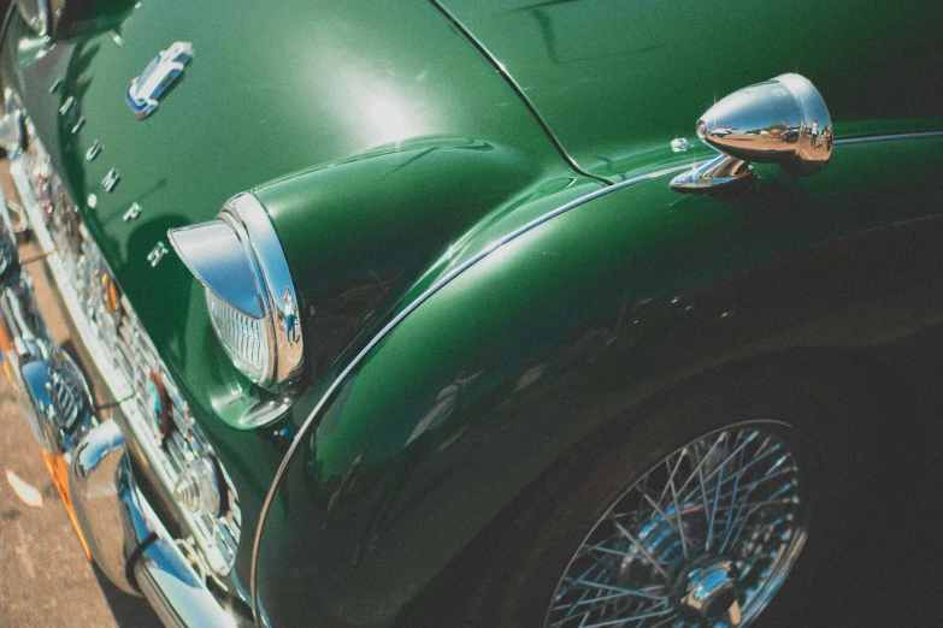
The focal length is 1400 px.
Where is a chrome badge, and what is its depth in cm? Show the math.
Location: (157, 78)
Endpoints: (131, 112), (187, 42)
Apparent size = √((187 - 131)² + (112 - 42)²) = 90 px
Actual size ≈ 10.0 cm
Depth = focal length × actual size / apparent size = 1400 × 10.0 / 90 = 155.6 cm
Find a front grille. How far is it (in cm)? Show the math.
Location: (123, 353)
Endpoints: (29, 125), (231, 566)
Apparent size = √((231 - 29)² + (566 - 125)²) = 485 px
Actual size ≈ 54.0 cm
Depth = focal length × actual size / apparent size = 1400 × 54.0 / 485 = 155.9 cm
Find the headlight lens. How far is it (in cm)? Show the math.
Location: (247, 290)
Endpoints: (220, 213), (281, 384)
Apparent size = √((281 - 220)² + (384 - 213)²) = 182 px
Actual size ≈ 16.2 cm
Depth = focal length × actual size / apparent size = 1400 × 16.2 / 182 = 124.6 cm
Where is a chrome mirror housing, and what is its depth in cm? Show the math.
Location: (764, 132)
Endpoints: (671, 182), (826, 107)
Apparent size = √((826 - 671)² + (182 - 107)²) = 172 px
Actual size ≈ 15.7 cm
Depth = focal length × actual size / apparent size = 1400 × 15.7 / 172 = 127.8 cm
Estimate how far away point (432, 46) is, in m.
1.519
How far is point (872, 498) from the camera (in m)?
1.583
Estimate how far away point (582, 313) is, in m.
1.239
